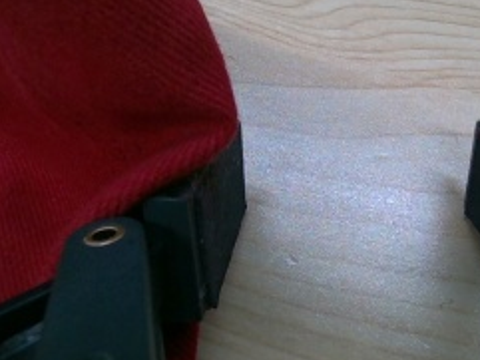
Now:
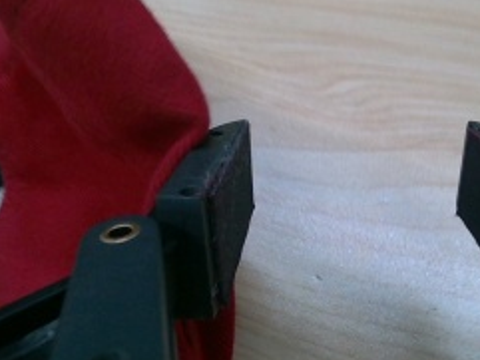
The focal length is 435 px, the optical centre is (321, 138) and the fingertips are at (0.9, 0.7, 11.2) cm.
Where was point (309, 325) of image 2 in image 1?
[282, 325]
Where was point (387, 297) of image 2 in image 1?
[386, 285]
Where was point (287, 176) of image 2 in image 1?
[252, 120]
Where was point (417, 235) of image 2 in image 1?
[424, 201]
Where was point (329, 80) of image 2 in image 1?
out of view
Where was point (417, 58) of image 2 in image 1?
out of view
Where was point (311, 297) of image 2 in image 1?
[284, 286]
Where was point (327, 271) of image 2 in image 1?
[306, 251]
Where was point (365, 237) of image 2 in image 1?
[356, 204]
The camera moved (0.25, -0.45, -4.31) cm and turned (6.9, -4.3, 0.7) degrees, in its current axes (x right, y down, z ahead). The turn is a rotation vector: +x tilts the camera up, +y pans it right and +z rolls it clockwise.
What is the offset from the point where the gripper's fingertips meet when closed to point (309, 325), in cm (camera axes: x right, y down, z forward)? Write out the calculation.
In image 1: (282, 325)
Lens distortion: small
With the camera's turn undone = (282, 325) rotated by (-6.9, 4.3, -0.7) degrees = (316, 390)
Shift in y = 390 - 325 = 65 px
Pixels from centre = 390 - 138 = 252 px
Depth = (focal length · move down - pixels from centre · move ahead) / shift = (435 · (-0.45) - 252 · (-4.31)) / 65 = (-195.75 - (-1086.12)) / 65 = 890.37 / 65 = 13.7 cm
Right of the camera = (x - centre x) · depth / focal length = (309 - 321) · 13.7 / 435 = -0.4 cm
Down from the camera = (y - centre y) · depth / focal length = (325 - 138) · 13.7 / 435 = 5.9 cm
From the fingertips = (right, down, depth) - fingertips = (-0.4, 5.9, 13.7) - (0.9, 0.7, 11.2) = (-1.3, 5.2, 2.5) cm
Would closing now pinch that exact spot? no
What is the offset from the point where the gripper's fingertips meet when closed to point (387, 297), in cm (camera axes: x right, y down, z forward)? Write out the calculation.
In image 1: (386, 285)
Lens distortion: small
With the camera's turn undone = (386, 285) rotated by (-6.9, 4.3, -0.7) degrees = (426, 348)
Shift in y = 348 - 297 = 51 px
Pixels from centre = 348 - 138 = 210 px
Depth = (focal length · move down - pixels from centre · move ahead) / shift = (435 · (-0.45) - 210 · (-4.31)) / 51 = (-195.75 - (-905.1)) / 51 = 709.35 / 51 = 13.9 cm
Right of the camera = (x - centre x) · depth / focal length = (387 - 321) · 13.9 / 435 = 2.1 cm
Down from the camera = (y - centre y) · depth / focal length = (297 - 138) · 13.9 / 435 = 5.1 cm
From the fingertips = (right, down, depth) - fingertips = (2.1, 5.1, 13.9) - (0.9, 0.7, 11.2) = (1.2, 4.4, 2.7) cm
Would closing now pinch that exact spot? no
